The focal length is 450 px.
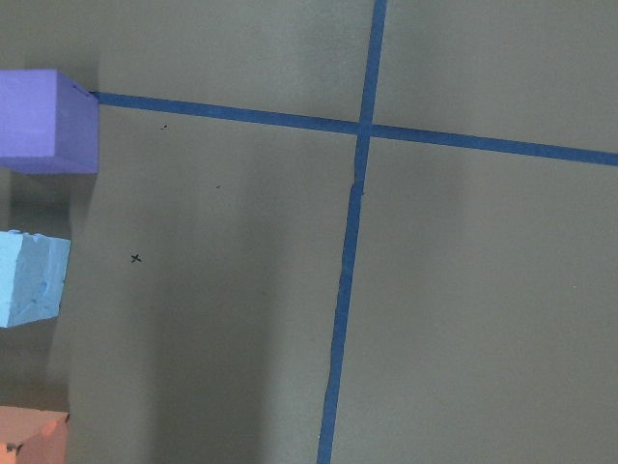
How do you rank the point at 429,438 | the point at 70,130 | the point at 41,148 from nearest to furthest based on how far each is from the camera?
the point at 41,148, the point at 70,130, the point at 429,438

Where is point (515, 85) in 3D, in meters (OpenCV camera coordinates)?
(0.162, -0.115, 0.353)

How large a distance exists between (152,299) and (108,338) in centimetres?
4.5

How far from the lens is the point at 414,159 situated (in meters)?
0.351

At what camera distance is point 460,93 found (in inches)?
13.92

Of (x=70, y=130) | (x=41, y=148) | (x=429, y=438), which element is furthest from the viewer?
(x=429, y=438)

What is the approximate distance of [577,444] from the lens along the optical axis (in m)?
0.337

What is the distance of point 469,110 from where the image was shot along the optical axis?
13.88 inches

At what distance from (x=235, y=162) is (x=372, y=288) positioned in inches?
5.73

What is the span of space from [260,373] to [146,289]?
0.359 ft

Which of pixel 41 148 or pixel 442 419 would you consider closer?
pixel 41 148

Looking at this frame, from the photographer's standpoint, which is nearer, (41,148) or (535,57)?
(41,148)

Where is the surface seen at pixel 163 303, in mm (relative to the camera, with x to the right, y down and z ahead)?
(-114, 56, 346)

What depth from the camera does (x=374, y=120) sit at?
35.3 cm

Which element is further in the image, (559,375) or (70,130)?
(559,375)

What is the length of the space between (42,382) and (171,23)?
0.299m

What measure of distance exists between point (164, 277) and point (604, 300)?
1.117ft

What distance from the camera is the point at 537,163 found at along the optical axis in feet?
1.147

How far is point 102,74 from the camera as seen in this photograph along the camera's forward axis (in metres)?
0.357

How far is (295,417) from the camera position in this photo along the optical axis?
34.0 centimetres

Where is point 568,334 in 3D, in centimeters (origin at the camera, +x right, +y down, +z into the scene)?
(19.8, 8.0, 34.2)

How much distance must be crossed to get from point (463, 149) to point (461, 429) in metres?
0.215

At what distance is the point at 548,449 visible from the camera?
337mm
